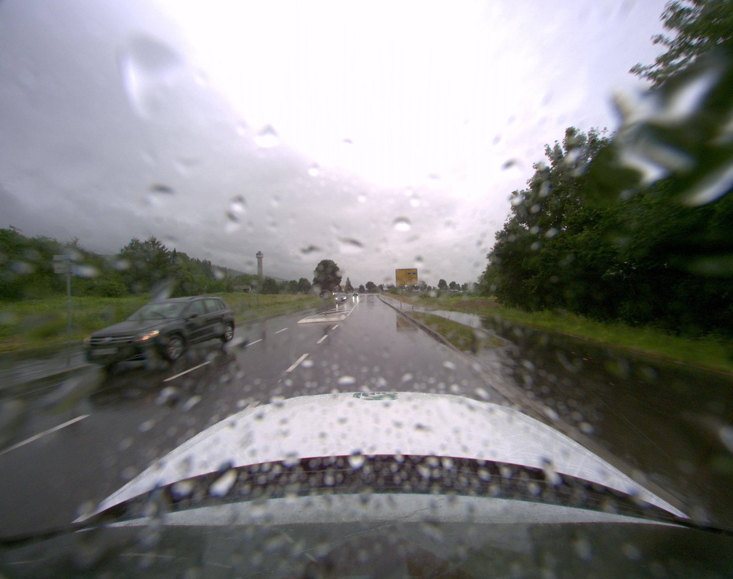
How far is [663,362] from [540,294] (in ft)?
62.0

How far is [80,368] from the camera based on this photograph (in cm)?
703

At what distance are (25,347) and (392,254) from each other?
1583 inches

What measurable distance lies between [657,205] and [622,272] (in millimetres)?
8921

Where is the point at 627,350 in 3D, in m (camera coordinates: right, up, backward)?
(6.33, -1.53, -6.78)

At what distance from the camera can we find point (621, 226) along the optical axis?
10470mm

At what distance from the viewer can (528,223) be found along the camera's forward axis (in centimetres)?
2039

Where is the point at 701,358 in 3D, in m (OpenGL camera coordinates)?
(6.60, -1.39, -5.49)

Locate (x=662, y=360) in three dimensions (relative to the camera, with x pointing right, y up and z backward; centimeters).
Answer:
(632, -155, -596)

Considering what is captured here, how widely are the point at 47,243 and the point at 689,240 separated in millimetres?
71039

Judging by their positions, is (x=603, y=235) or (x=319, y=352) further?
(x=603, y=235)

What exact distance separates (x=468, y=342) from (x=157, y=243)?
306 ft

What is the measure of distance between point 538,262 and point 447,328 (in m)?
10.7

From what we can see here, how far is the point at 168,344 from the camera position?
702cm

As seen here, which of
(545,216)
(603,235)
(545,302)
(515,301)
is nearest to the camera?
(603,235)

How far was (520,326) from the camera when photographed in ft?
38.6

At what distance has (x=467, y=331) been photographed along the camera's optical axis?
29.7 ft

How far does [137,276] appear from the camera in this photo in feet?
245

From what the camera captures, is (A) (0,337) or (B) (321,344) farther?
(A) (0,337)

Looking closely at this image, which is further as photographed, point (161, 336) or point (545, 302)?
point (545, 302)

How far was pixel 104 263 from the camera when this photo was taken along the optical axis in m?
57.2

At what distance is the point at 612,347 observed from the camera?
23.8 ft

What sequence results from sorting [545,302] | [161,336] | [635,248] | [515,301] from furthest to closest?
1. [515,301]
2. [545,302]
3. [635,248]
4. [161,336]
